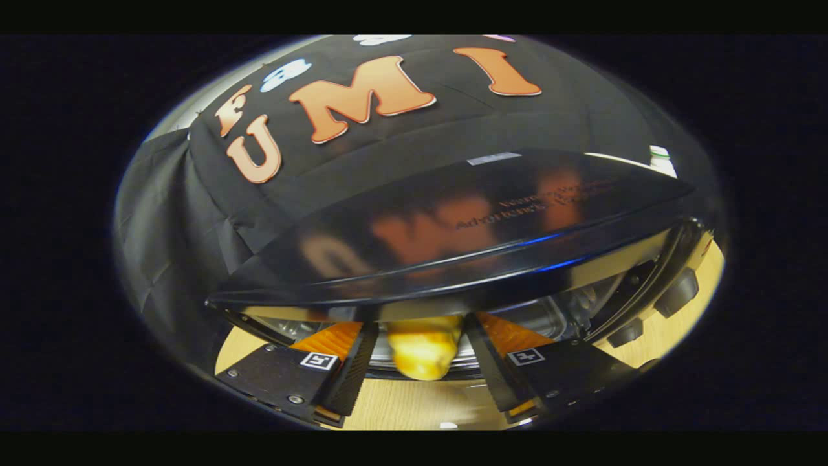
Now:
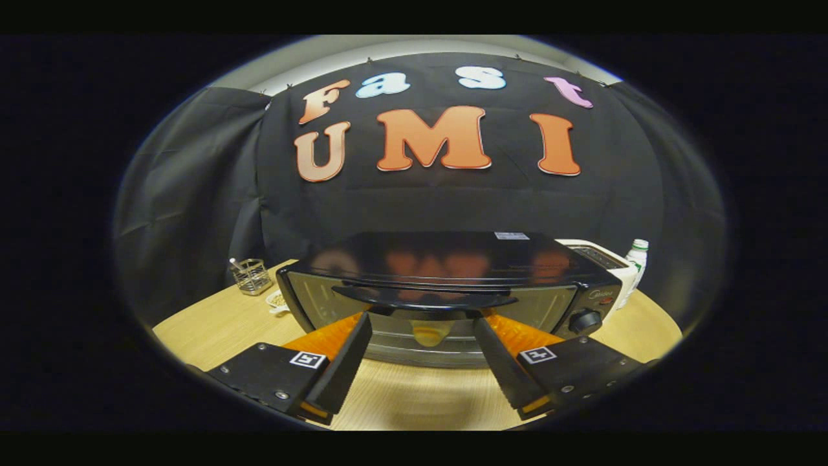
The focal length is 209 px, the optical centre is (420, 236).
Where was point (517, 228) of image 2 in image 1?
[498, 150]
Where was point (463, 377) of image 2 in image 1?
hidden
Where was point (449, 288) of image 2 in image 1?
moved
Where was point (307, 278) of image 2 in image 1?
moved
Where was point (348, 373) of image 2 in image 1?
on the gripper
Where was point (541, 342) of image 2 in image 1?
on the gripper
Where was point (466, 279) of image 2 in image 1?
moved
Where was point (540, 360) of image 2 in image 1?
on the gripper
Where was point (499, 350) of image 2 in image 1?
on the gripper
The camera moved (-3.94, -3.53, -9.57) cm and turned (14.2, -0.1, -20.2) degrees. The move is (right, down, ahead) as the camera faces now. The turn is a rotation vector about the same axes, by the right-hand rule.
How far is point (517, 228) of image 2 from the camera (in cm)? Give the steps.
Same point in image 1: (498, 150)
Lens distortion: too large to triangulate
Estimated depth: about 61.0 cm
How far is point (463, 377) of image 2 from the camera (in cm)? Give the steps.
Same point in image 1: hidden, so can't triangulate
Estimated depth: about 21.6 cm
